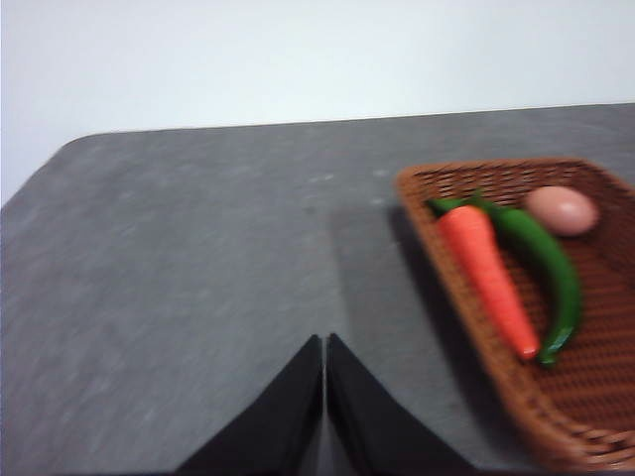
please estimate depth for the surface at (252,51)
Measure in millimetres. Leave out the unit. Answer: 674
Estimate how far from the lens the surface at (414,320) is. Measure in millimetres. Leave out the unit. Answer: 352
Is the surface at (8,215) set back farther from the camera than the surface at (593,23)? Answer: no
distance from the surface at (8,215) to the surface at (593,23) (millimetres)? Leave out the unit. Answer: 856
How far into the scene is the surface at (551,261), counting from the camera (millimetres)? Leave out the unit. Answer: 340
